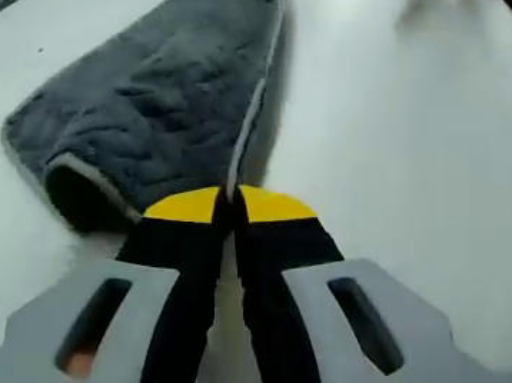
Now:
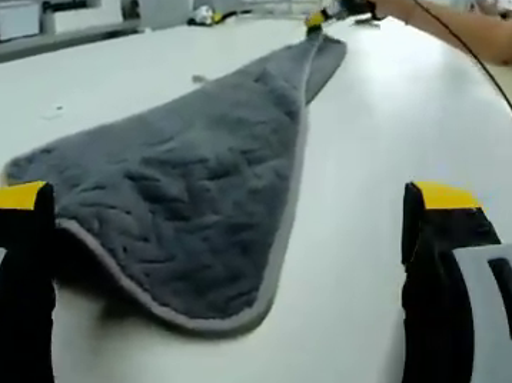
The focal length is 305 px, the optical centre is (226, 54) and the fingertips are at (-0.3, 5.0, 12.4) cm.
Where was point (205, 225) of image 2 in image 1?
[209, 131]
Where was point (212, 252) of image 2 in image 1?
[222, 161]
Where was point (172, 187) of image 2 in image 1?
[168, 97]
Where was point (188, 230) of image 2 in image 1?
[192, 140]
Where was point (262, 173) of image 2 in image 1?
[258, 67]
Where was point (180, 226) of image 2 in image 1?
[184, 136]
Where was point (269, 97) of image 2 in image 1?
out of view
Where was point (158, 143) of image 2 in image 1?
[144, 57]
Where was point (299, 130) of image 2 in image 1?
[284, 17]
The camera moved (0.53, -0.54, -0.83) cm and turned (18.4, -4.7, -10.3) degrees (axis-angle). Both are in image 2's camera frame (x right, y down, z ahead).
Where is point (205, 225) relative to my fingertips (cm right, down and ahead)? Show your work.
In image 1: (209, 131)
Lens distortion: too large to triangulate
Depth ≈ 16.9 cm
Right of the camera ≈ -1.3 cm
Down from the camera ≈ 10.7 cm
Offset = (right, down, depth) - fingertips = (-1.3, 10.7, 16.9) - (-0.3, 5.0, 12.4) = (-1.0, 5.7, 4.5) cm
Would closing now pinch that exact spot? no
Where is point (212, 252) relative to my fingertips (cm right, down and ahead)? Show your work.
In image 1: (222, 161)
Lens distortion: too large to triangulate
Depth ≈ 14.7 cm
Right of the camera ≈ -0.8 cm
Down from the camera ≈ 11.3 cm
Offset = (right, down, depth) - fingertips = (-0.8, 11.3, 14.7) - (-0.3, 5.0, 12.4) = (-0.5, 6.3, 2.3) cm
Would closing now pinch that exact spot? no
